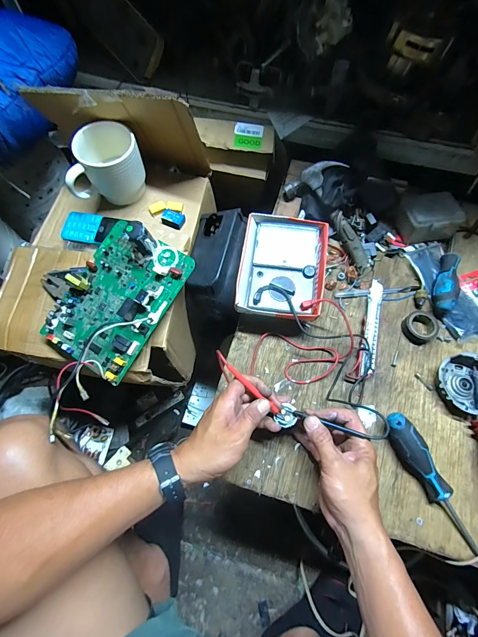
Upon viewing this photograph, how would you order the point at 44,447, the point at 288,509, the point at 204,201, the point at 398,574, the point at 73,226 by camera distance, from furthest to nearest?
the point at 288,509
the point at 204,201
the point at 73,226
the point at 44,447
the point at 398,574

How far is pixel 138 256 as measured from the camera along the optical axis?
17.98 inches

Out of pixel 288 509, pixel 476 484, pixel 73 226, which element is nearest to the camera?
pixel 476 484

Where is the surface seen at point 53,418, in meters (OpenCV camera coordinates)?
(-0.234, 0.125, 0.390)

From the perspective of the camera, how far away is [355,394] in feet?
1.553

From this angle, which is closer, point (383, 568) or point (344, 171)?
point (383, 568)

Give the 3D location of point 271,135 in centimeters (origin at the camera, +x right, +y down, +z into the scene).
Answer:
(5.9, -33.7, 57.4)

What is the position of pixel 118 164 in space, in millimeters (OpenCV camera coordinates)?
(-183, -235, 474)

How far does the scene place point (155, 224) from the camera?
53.5cm

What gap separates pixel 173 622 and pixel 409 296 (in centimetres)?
61.3

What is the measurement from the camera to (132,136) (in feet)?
1.557

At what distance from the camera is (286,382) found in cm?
48.2

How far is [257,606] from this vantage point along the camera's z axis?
62.5 cm

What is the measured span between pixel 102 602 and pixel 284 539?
41.8 cm

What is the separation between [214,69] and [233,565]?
101.8cm

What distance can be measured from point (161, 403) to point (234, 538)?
0.334m

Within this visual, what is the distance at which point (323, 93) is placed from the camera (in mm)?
544

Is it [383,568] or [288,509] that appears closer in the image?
[383,568]

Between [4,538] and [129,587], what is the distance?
22.2 centimetres

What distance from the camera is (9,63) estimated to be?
1.578 ft

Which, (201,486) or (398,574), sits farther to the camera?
(201,486)

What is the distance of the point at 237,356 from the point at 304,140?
0.443 m

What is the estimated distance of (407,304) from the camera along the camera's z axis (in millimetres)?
532
